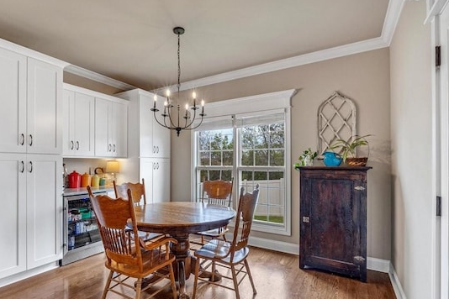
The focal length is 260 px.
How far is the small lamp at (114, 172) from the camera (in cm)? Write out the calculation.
Edges: (114, 159), (114, 181)
Actual span ~ 36.2 cm
Span in pixels = 181 - 159 = 22 px
Depth = focal length * actual span / span in pixels = 260 * 36.2 / 22 = 427.8 cm
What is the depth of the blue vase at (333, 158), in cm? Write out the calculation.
Edges: (323, 159), (341, 159)
Actual span ~ 21.4 cm
Span in pixels = 341 - 323 = 18 px
Depth = focal length * actual span / span in pixels = 260 * 21.4 / 18 = 309.1 cm
